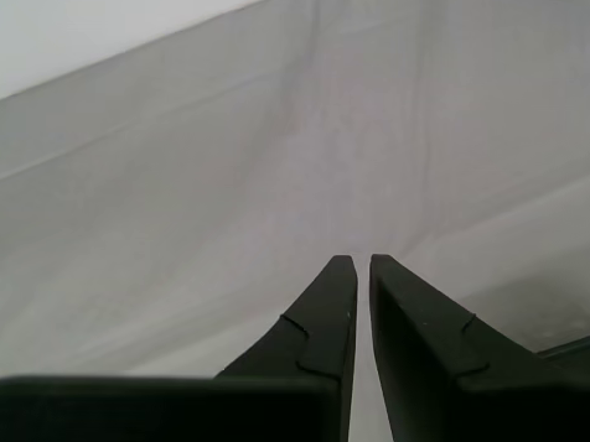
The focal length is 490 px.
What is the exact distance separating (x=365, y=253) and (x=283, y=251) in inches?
2.24

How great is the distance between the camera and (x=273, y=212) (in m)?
0.35

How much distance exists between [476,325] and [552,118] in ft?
1.06

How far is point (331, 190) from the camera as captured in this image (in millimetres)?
349

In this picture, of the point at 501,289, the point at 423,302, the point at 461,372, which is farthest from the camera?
the point at 501,289

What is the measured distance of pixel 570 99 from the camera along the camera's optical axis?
1.116 ft

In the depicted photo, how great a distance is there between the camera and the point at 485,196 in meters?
0.33

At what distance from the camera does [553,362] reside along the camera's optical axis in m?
0.29

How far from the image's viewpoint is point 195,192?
1.187 ft

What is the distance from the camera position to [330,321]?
0.237ft

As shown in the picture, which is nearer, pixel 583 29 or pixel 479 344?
pixel 479 344

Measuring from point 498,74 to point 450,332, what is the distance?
336 millimetres

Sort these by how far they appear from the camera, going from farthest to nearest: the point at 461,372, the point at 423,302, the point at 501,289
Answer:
1. the point at 501,289
2. the point at 423,302
3. the point at 461,372

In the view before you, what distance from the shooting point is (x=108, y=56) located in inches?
15.63

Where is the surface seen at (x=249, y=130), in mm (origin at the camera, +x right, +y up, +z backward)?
(-34, 68, -367)

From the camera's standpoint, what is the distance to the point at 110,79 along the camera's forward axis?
0.39m

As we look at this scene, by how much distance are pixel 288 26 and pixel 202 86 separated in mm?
83

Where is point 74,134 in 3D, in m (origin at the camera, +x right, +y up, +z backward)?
(-0.173, 0.069, -0.385)

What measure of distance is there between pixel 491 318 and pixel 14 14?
1.272ft

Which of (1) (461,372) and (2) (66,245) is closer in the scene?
(1) (461,372)

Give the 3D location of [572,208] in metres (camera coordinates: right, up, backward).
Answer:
(0.189, 0.008, -0.324)

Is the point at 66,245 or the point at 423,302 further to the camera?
the point at 66,245

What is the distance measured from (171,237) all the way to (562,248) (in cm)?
27.1
